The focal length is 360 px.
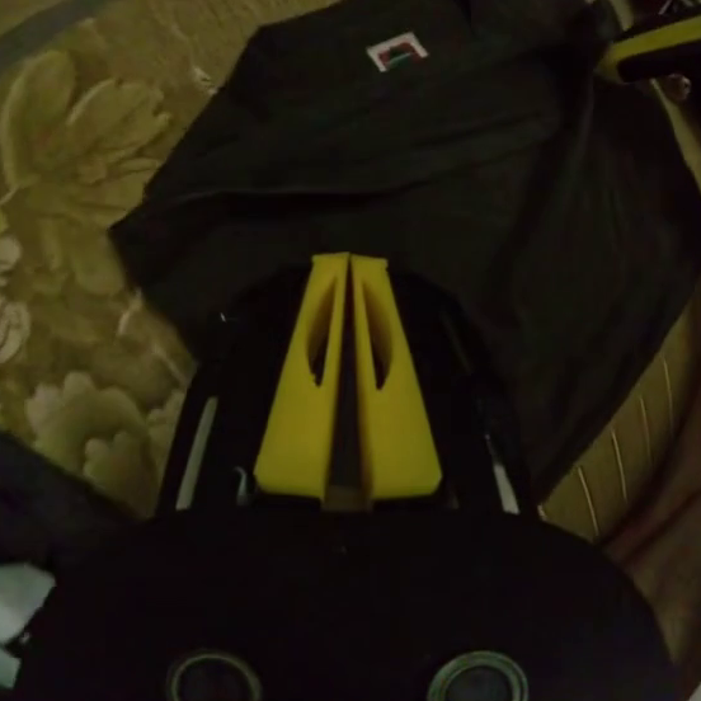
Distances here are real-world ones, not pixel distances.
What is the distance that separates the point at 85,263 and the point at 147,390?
94 mm

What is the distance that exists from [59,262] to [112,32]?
17.3cm

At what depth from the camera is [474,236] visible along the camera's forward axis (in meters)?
0.239

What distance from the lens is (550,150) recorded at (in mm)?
234

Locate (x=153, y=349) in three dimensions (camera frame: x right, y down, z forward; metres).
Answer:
(-0.128, 0.003, 0.214)

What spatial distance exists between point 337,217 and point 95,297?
6.67 inches

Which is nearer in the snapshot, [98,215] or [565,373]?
[98,215]

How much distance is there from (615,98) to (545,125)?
116 mm

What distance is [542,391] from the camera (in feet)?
0.911

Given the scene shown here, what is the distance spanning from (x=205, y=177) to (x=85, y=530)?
0.267 meters

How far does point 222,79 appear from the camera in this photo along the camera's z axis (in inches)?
7.27

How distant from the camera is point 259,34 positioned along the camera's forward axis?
18.0cm

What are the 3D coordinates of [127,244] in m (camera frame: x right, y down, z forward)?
(-0.143, -0.062, 0.194)

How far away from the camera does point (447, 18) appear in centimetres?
19.6

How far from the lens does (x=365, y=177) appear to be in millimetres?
213

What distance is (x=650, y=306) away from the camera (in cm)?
28.2

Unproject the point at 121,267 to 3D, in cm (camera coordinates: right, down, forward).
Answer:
(-14.8, -4.8, 19.8)

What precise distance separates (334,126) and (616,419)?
392mm

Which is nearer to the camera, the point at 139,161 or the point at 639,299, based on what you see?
the point at 139,161

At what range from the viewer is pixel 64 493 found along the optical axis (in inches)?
8.06
